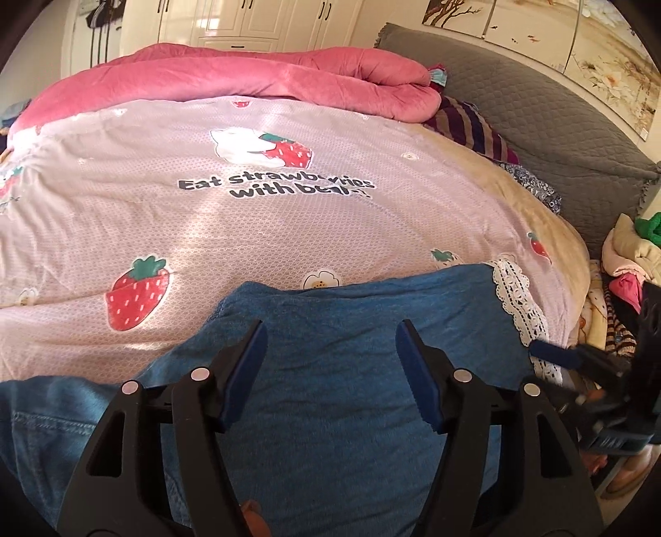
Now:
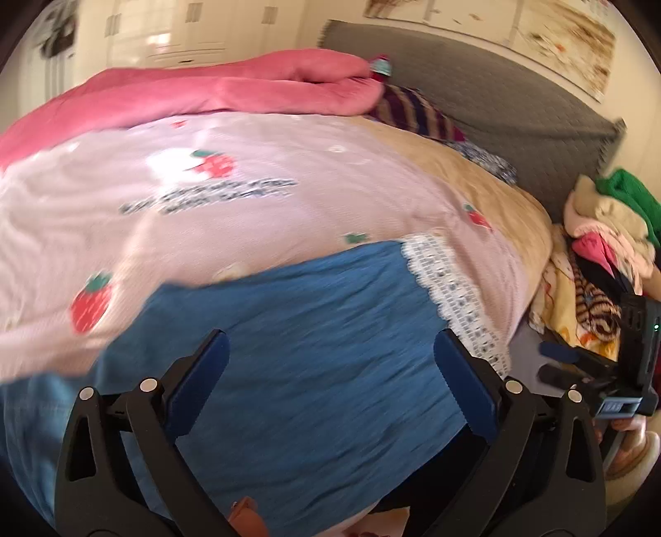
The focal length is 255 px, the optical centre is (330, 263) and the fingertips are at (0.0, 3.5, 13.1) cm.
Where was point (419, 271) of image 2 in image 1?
[504, 298]
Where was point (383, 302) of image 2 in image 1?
[478, 328]
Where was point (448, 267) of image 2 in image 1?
[526, 296]
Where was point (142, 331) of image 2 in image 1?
[219, 338]
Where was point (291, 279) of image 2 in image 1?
[395, 295]
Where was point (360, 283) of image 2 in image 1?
[458, 306]
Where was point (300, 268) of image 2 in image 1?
[404, 284]
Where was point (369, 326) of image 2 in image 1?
[470, 353]
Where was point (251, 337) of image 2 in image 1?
[357, 358]
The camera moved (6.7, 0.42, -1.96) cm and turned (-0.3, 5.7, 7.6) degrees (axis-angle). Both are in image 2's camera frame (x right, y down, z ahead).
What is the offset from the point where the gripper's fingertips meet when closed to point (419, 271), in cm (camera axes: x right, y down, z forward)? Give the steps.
Match in image 1: (504, 298)
Lens distortion: too large to triangulate
Estimated depth ≈ 25.0 cm
Right of the camera ≈ 9.2 cm
Down from the camera ≈ 0.8 cm
From the fingertips = (right, down, depth) - fingertips = (9.2, 0.8, 25.0) - (0.0, 3.5, 13.1) = (9.2, -2.7, 11.9) cm
If I closed now, would that point be between the fingertips? no
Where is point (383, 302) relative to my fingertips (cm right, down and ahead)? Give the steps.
Match in image 1: (478, 328)
Lens distortion: too large to triangulate
Estimated depth ≈ 22.4 cm
Right of the camera ≈ 4.8 cm
Down from the camera ≈ 3.5 cm
From the fingertips = (right, down, depth) - fingertips = (4.8, 3.5, 22.4) - (0.0, 3.5, 13.1) = (4.8, 0.0, 9.3) cm
If I closed now, would that point be between the fingertips? no
